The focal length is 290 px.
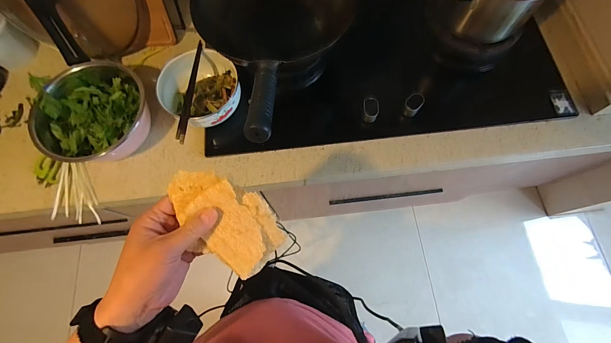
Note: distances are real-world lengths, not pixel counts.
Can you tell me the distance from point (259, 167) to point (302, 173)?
97 millimetres

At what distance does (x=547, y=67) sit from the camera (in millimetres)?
689

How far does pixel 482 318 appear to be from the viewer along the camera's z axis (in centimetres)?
121.6

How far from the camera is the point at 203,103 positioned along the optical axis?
0.640 meters

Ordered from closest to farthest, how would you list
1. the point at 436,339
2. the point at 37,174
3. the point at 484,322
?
the point at 436,339 < the point at 37,174 < the point at 484,322

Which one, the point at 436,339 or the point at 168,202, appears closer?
the point at 436,339

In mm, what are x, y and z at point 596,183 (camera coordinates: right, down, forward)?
(1127, 46, 1123)

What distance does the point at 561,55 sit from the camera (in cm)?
73.9

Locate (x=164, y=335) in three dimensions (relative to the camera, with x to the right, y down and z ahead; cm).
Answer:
(-13.7, 16.0, 28.2)

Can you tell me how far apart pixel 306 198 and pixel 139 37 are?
0.641m

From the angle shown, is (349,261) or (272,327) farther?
(349,261)

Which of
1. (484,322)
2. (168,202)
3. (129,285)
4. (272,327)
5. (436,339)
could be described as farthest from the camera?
(484,322)

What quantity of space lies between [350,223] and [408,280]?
1.139ft

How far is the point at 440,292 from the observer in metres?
1.263

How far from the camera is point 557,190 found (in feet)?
4.246

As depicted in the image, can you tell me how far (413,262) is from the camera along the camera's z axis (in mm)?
1295

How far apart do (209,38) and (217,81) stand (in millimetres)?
95

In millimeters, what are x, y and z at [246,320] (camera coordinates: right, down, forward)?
(-77, 193, 376)

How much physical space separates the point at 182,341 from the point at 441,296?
125.5 cm

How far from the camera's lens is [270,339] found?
12.61 inches

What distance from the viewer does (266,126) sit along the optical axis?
416 mm

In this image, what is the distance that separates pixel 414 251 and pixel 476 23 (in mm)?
976

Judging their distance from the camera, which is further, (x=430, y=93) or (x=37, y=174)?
(x=430, y=93)
